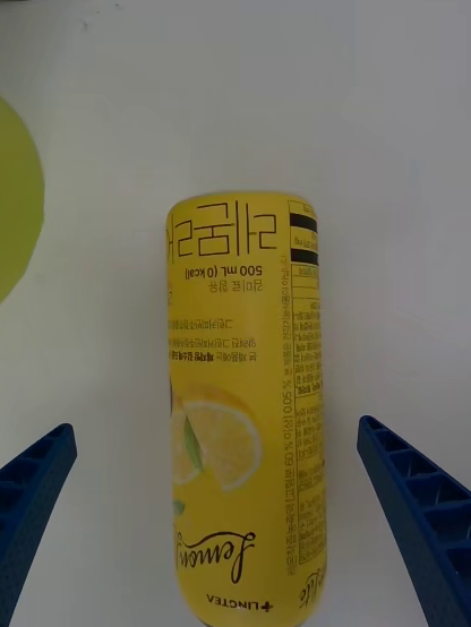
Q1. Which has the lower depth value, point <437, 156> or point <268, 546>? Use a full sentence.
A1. For point <437, 156> versus point <268, 546>, closer to the camera is point <268, 546>.

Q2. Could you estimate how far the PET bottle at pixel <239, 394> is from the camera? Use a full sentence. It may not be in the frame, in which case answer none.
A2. In this image, the depth of the PET bottle at pixel <239, 394> is roughly 6.3 inches.

